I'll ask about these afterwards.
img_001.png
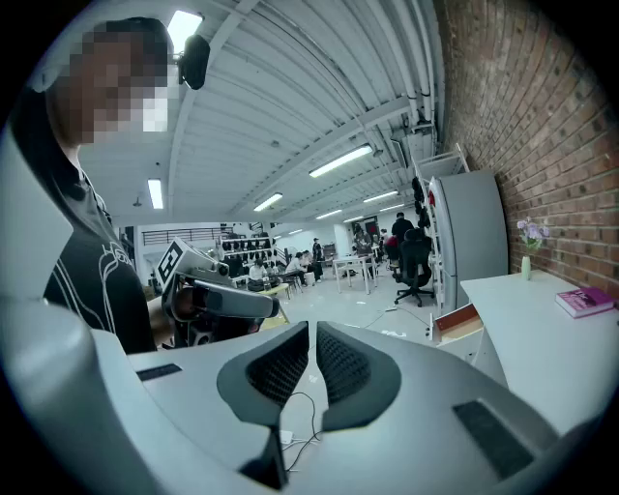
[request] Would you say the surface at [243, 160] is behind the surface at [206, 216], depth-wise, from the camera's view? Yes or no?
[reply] no
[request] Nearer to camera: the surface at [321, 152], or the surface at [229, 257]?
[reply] the surface at [321, 152]
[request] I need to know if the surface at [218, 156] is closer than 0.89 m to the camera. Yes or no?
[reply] no
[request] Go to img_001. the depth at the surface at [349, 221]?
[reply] about 4.92 m
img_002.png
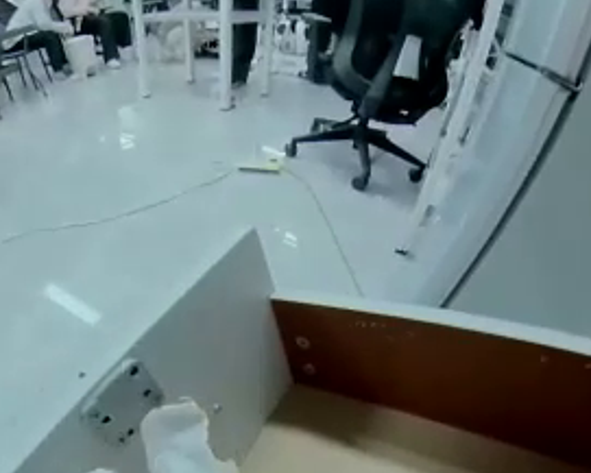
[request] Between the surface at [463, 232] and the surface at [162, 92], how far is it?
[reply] about 2.52 m
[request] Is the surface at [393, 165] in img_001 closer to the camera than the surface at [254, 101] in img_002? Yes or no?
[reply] no
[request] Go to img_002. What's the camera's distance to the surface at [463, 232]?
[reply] about 0.59 m
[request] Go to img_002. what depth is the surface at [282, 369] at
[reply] about 0.28 m
